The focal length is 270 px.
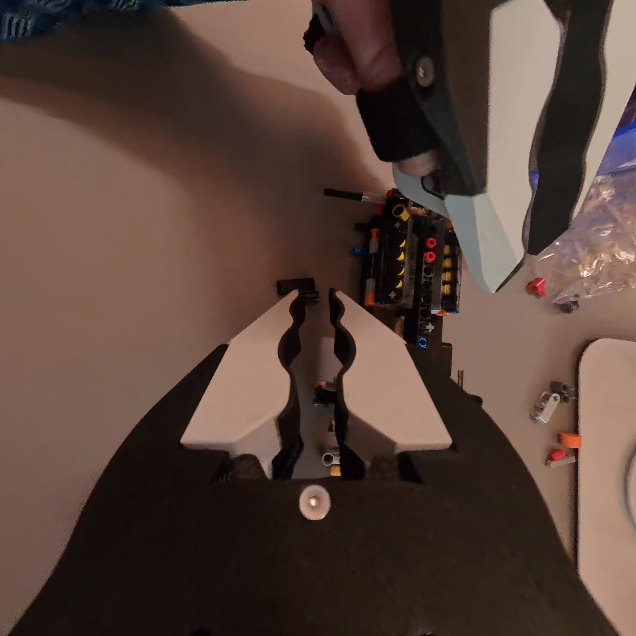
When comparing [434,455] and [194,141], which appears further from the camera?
[194,141]

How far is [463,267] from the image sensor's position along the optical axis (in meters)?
0.20

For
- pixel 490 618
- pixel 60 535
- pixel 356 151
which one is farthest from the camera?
pixel 356 151

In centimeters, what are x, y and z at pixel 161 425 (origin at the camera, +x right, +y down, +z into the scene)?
(-3.9, 2.7, 6.7)

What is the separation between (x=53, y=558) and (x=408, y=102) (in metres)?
0.25

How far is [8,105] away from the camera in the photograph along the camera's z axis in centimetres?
14.1

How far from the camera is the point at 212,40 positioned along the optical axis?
16.8cm

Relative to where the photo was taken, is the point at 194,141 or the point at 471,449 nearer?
the point at 471,449

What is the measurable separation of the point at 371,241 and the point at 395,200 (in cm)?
2.6

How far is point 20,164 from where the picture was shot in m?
0.14

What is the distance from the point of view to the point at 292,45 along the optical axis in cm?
17.9

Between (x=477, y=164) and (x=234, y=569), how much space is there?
108mm

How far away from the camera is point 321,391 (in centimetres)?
16.0

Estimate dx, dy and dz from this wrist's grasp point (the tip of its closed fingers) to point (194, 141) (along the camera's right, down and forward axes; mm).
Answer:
(-75, -92, 9)

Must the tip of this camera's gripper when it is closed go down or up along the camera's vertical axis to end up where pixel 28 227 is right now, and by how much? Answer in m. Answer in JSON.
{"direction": "up", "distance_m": 0.032}

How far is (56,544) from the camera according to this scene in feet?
0.43

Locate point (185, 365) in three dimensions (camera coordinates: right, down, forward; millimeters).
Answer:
(-75, 27, 151)

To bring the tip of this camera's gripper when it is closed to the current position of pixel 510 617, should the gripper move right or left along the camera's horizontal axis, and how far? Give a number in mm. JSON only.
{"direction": "right", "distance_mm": 27}

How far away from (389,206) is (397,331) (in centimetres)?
7.4

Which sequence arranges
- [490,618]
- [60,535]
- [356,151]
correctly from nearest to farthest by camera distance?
[490,618]
[60,535]
[356,151]

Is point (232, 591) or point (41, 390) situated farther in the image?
point (41, 390)

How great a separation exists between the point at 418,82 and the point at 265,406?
9.2 centimetres

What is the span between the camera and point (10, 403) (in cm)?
13.2

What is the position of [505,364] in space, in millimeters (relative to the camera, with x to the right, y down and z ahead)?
(138, 34, 197)

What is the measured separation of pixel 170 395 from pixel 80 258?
123 mm

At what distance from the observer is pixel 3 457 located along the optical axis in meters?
0.13

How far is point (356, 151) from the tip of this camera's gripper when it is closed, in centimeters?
10.8
